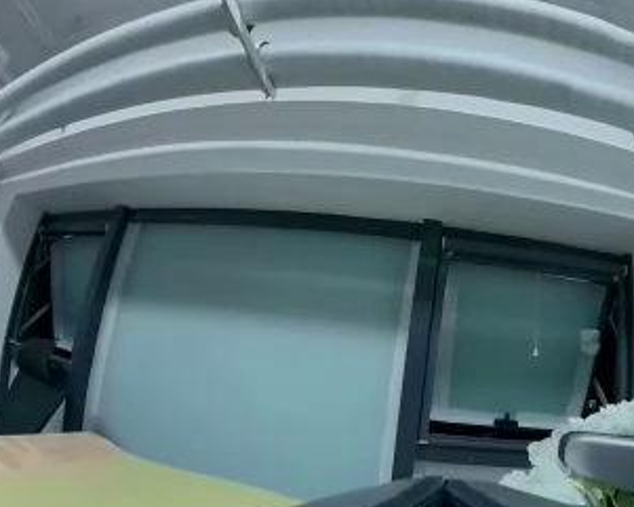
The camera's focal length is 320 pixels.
Prompt: How far apart are the surface at (x=289, y=274) and the surface at (x=312, y=76) in real space, point to point? A rough figure will do. Tell me briefly.
Response: Close to 793mm.

Prompt: How far apart are the surface at (x=399, y=99) and the surface at (x=420, y=114) in real space, point to point? A rough figure will do. Tell me briefly.
Response: Close to 88mm.

Prompt: How far apart are the surface at (x=357, y=331) and the surface at (x=194, y=415) in real space, point to point? A rough figure will do. Tell me briefly.
Response: Close to 837mm.

Prompt: Which is nearer in depth, the surface at (x=357, y=331) or the surface at (x=310, y=64)? Tell me briefly.
Response: Closer: the surface at (x=310, y=64)

Prompt: How far away does the surface at (x=194, y=415) sit from the point where this was shot? A rough figure will do. Tell me briefly.
Response: Around 1376mm.

Prompt: Is the surface at (x=312, y=76) out past 700mm from the camera? (yes/no)
Response: Yes

Prompt: Which one's nearer, the surface at (x=420, y=114) or the surface at (x=289, y=274)? Tell me briefly.
Response: The surface at (x=420, y=114) is closest.

